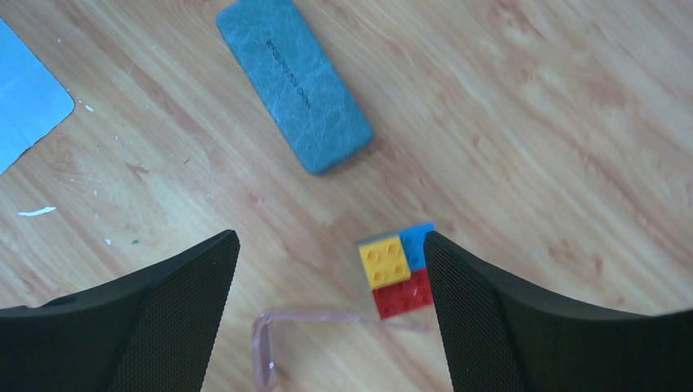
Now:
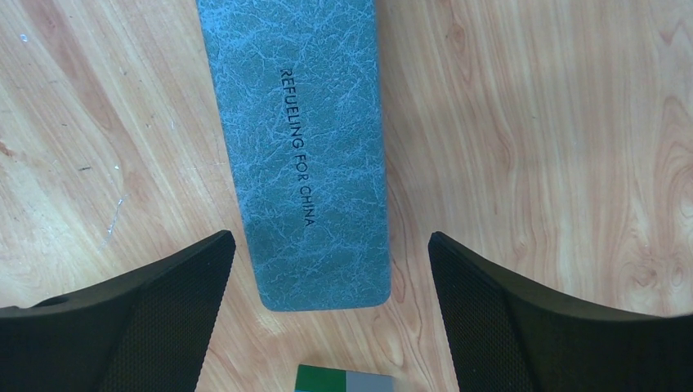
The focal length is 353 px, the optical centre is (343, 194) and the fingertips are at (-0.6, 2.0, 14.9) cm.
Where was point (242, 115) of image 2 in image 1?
[257, 69]
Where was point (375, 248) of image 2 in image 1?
[348, 102]
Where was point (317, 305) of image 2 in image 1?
[335, 152]
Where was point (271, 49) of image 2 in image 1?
[258, 36]
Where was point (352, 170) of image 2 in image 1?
[317, 69]
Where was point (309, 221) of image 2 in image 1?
[309, 105]
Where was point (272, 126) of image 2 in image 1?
[272, 68]
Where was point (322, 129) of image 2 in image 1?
[294, 58]
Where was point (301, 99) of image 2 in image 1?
[279, 49]
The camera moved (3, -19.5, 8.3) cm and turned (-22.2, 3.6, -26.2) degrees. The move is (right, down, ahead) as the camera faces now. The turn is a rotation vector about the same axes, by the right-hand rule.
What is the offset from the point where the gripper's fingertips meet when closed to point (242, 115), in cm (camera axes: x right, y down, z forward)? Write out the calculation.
In image 1: (257, 69)
Lens distortion: small
Without the rotation = (257, 69) rotated by (22.2, -3.6, 26.2) degrees = (327, -162)
Shift in y = -162 − 115 = -277 px
Pixels from centre = -162 − 194 = -356 px
Depth = (focal length × move down − pixels from centre × move ahead) / shift = (353 × (-19.5) − (-356) × 8.3) / (-277) = (-6883.5 − (-2954.8)) / (-277) = -3928.7 / (-277) = 14.2 cm
Right of the camera = (x − centre x) × depth / focal length = (242 − 343) × 14.2 / 353 = -4.1 cm
Down from the camera = (y − centre y) × depth / focal length = (115 − 194) × 14.2 / 353 = -3.2 cm
From the fingertips = (right, down, depth) − fingertips = (-4.1, -3.2, 14.2) − (-0.6, 2.0, 14.9) = (-3.5, -5.2, -0.7) cm
Between the fingers? no
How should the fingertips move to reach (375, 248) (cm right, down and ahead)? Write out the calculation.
In image 1: (348, 102)
Lens distortion: small
Without the rotation = (348, 102) rotated by (22.2, -3.6, 26.2) degrees = (408, -54)
Shift in y = -54 − 248 = -302 px
Pixels from centre = -54 − 194 = -248 px
Depth = (focal length × move down − pixels from centre × move ahead) / shift = (353 × (-19.5) − (-248) × 8.3) / (-302) = (-6883.5 − (-2058.4)) / (-302) = -4825.1 / (-302) = 16.0 cm
Right of the camera = (x − centre x) × depth / focal length = (375 − 343) × 16.0 / 353 = 1.5 cm
Down from the camera = (y − centre y) × depth / focal length = (248 − 194) × 16.0 / 353 = 2.4 cm
From the fingertips = (right, down, depth) − fingertips = (1.5, 2.4, 16.0) − (-0.6, 2.0, 14.9) = (2.1, 0.4, 1.1) cm
Between the fingers? maybe
